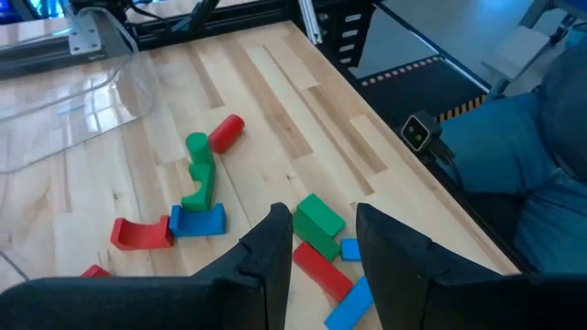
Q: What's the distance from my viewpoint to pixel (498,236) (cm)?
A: Estimated at 38.7 centimeters.
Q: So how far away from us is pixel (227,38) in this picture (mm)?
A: Its depth is about 624 millimeters.
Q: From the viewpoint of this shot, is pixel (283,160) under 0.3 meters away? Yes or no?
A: No
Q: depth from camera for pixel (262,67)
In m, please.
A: Depth: 0.573 meters.
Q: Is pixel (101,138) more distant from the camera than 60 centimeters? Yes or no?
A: No
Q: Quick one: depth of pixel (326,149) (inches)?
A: About 18.1 inches from the camera.
